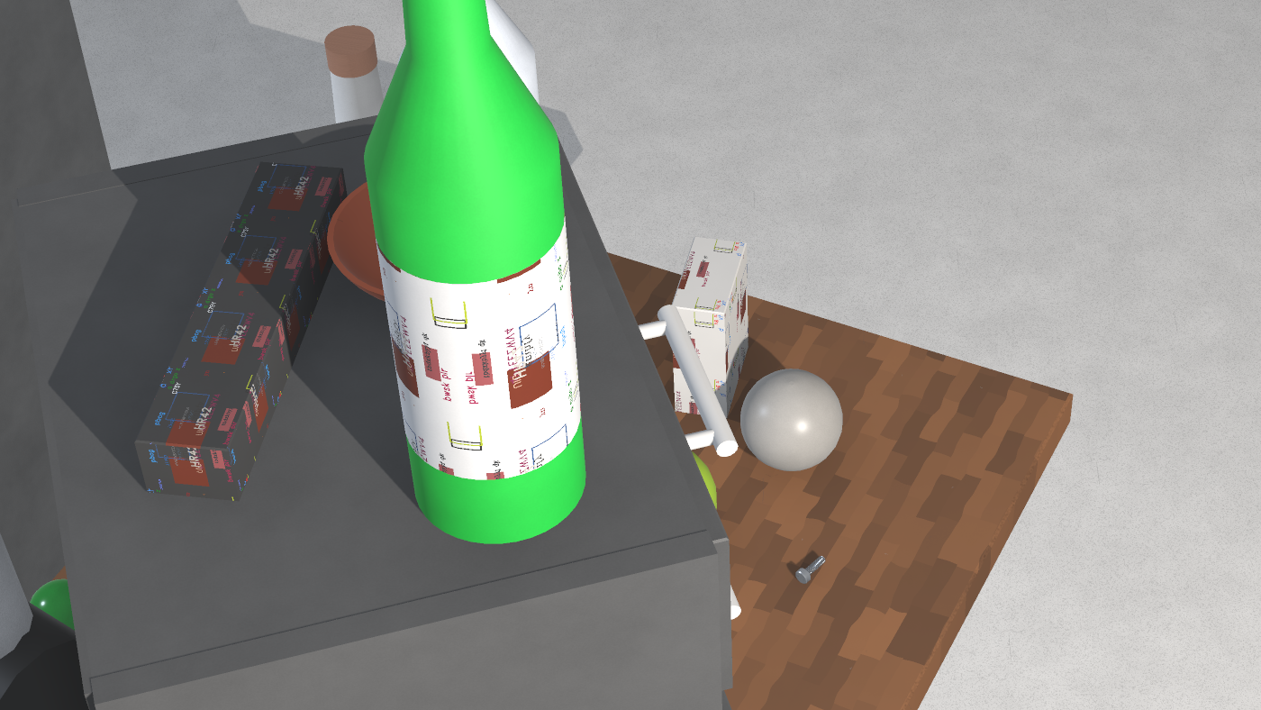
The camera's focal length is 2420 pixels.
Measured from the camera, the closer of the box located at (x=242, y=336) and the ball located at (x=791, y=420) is the box.
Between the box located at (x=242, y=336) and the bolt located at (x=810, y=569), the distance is 0.53 metres.
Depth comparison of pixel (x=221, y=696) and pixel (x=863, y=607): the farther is pixel (x=863, y=607).
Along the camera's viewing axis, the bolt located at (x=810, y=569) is 1.52 metres out.
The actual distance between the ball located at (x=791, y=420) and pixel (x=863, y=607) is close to 0.13 metres.
